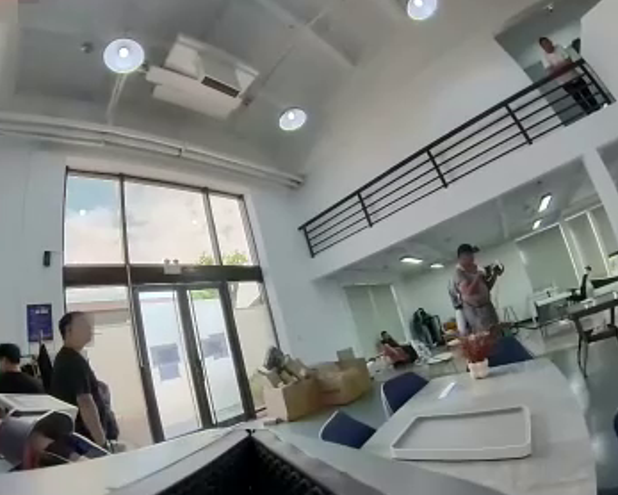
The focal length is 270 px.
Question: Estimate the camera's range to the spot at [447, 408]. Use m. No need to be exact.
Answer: 0.9

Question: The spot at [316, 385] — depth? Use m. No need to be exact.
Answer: 3.9

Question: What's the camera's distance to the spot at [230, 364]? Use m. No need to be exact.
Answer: 3.9

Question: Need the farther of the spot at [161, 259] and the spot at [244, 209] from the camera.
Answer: spot at [244, 209]

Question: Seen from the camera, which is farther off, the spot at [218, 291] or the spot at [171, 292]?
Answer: spot at [218, 291]

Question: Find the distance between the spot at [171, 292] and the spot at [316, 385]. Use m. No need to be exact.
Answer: 2.7

